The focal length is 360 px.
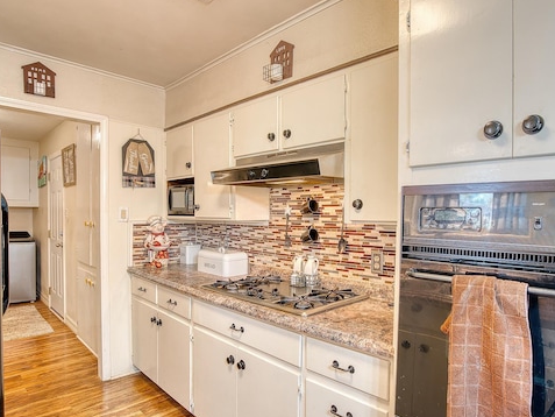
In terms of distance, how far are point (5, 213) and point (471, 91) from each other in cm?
154

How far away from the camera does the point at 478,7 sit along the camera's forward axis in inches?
41.8

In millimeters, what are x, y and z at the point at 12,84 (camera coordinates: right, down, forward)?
(-1799, -840, 2684)

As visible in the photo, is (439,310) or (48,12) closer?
(439,310)

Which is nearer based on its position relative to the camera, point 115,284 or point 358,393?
point 358,393

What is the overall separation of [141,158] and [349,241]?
6.59 ft

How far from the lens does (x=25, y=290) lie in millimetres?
5621

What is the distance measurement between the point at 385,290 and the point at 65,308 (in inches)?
166

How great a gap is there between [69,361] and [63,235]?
5.42ft

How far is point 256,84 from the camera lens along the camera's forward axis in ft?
7.98

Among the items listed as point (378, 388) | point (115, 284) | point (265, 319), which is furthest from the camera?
point (115, 284)

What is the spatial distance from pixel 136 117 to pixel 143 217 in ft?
2.81

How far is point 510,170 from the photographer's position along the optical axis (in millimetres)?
983

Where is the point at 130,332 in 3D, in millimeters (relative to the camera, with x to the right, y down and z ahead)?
(-1235, 1057, 3169)

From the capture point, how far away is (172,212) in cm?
320

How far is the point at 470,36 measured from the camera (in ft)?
3.54

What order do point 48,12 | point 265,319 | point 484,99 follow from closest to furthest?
point 484,99, point 265,319, point 48,12

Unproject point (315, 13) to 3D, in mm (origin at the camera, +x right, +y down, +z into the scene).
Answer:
(219, -1075, 2052)

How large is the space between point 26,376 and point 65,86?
2.40 meters

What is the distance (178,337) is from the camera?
2.44 metres

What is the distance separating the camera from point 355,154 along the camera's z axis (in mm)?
1757

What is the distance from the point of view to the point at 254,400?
1.83 meters

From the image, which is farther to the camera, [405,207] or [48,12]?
[48,12]
